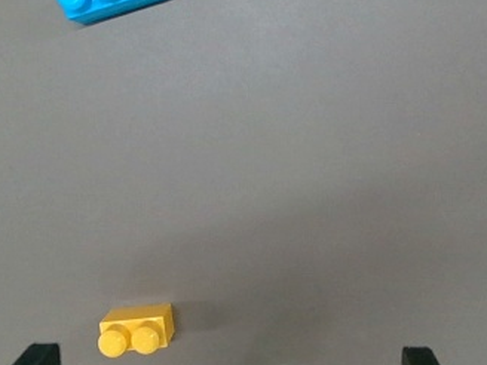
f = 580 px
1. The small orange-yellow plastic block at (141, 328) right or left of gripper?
left
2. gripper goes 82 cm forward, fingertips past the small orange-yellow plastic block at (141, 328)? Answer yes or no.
yes
